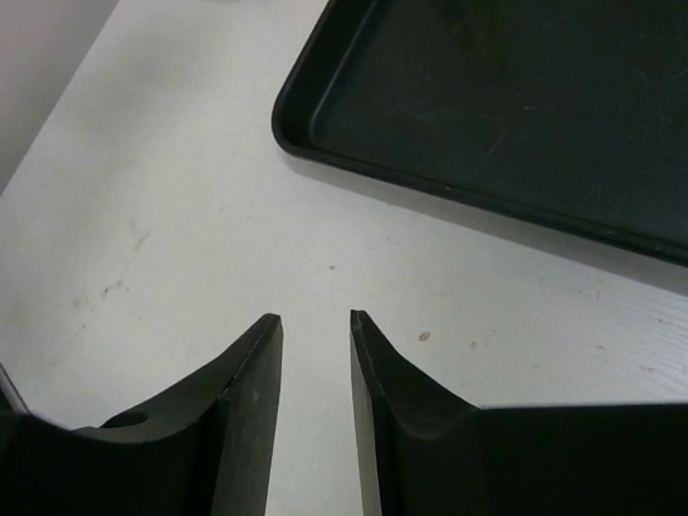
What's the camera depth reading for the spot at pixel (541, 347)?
The distance from the camera to the spot at pixel (541, 347) is 218mm.

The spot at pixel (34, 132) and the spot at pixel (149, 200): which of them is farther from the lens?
Of the pair the spot at pixel (34, 132) and the spot at pixel (149, 200), the one farther out is the spot at pixel (34, 132).

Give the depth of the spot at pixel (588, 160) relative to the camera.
The camera sees the spot at pixel (588, 160) at a depth of 234mm.

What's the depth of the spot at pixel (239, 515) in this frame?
The distance from the camera to the spot at pixel (239, 515) is 84mm.

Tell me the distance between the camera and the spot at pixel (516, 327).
From the viewpoint of this photo, the spot at pixel (516, 327) is 226mm away.

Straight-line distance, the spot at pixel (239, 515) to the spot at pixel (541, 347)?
From the spot at pixel (239, 515) to the spot at pixel (541, 347) it is 170mm.

